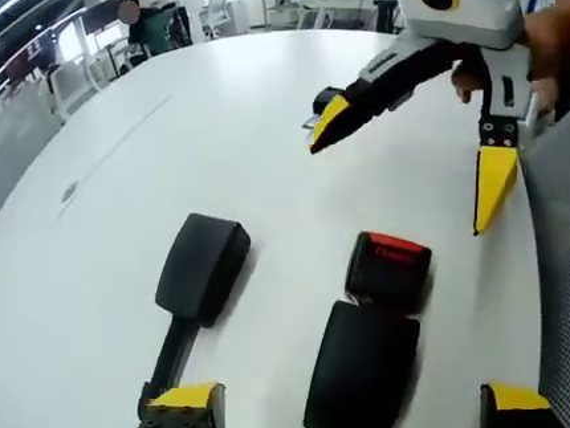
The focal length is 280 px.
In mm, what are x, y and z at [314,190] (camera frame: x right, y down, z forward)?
(26, -21, 243)

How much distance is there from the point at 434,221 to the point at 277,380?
16.7 cm

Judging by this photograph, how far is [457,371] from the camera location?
0.129 metres

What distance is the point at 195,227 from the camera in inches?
7.78

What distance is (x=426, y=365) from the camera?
138 mm

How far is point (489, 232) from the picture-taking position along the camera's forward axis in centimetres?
18.5

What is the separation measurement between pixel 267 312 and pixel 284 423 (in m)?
0.074

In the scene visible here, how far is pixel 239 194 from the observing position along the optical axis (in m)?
0.256

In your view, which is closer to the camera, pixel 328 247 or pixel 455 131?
pixel 328 247

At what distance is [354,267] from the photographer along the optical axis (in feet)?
0.538

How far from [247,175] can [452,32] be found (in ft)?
0.700

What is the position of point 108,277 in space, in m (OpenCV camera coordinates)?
(-0.174, 0.052, 0.226)

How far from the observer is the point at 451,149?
25.5 cm

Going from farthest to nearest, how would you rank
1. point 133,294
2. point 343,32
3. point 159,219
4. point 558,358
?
1. point 343,32
2. point 159,219
3. point 133,294
4. point 558,358

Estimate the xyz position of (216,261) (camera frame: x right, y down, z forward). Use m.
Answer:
(-0.046, 0.030, 0.182)

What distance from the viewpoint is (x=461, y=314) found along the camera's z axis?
15.1 centimetres

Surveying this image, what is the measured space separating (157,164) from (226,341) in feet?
0.777

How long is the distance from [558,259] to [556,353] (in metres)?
0.086

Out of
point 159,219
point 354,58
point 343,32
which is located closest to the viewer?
point 159,219

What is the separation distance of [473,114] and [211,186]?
33.6 cm

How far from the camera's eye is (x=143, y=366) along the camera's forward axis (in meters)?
0.169

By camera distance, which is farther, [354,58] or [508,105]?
[354,58]

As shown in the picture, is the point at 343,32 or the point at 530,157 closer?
the point at 530,157
